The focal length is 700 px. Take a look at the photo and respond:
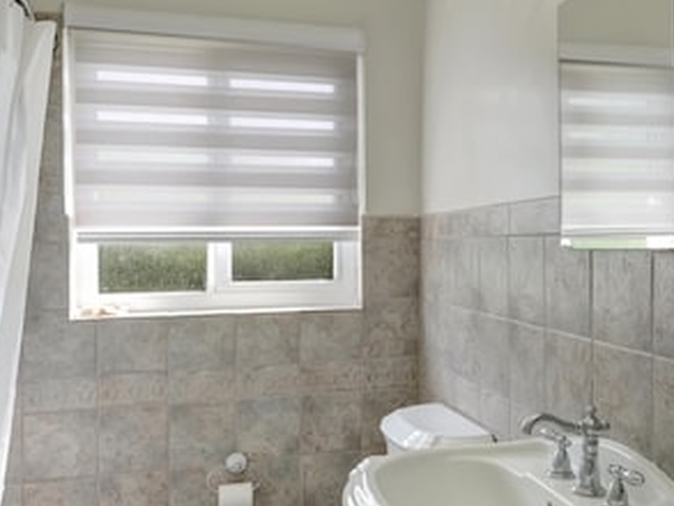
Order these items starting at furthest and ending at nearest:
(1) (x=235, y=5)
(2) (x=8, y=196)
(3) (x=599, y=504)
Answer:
(1) (x=235, y=5) → (2) (x=8, y=196) → (3) (x=599, y=504)

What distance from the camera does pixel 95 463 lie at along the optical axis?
2216 millimetres

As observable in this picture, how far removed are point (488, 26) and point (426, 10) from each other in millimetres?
570

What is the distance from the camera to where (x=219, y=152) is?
2.28 m

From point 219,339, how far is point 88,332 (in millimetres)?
378

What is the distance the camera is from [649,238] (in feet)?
3.71

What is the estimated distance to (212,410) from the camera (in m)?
2.27

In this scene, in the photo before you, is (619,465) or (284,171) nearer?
(619,465)

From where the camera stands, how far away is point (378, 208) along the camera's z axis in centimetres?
236

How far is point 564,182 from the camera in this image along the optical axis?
4.57 ft

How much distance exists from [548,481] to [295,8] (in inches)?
67.0

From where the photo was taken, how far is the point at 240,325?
229 cm

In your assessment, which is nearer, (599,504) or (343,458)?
(599,504)

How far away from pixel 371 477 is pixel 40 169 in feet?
4.85

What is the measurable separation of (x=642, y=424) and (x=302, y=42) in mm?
1623

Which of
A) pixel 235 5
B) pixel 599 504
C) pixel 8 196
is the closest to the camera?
pixel 599 504

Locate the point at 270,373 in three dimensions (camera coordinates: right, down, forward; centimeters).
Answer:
(-20, 39, 230)

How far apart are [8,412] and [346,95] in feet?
4.43

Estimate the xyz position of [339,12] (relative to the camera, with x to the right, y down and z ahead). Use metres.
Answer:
(0.02, -0.80, 2.34)

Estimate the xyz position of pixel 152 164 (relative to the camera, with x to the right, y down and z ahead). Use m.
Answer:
(-0.55, -0.27, 2.25)

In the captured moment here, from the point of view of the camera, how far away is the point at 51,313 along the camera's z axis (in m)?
2.20

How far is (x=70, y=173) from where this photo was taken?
221cm
